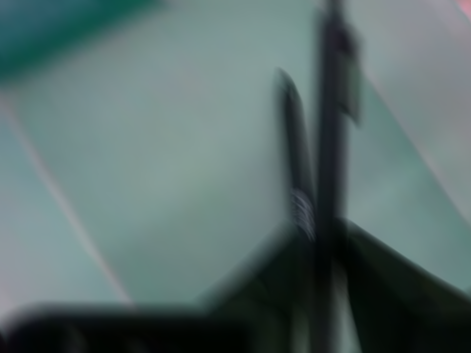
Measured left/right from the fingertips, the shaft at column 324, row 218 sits 2 mm to the right.
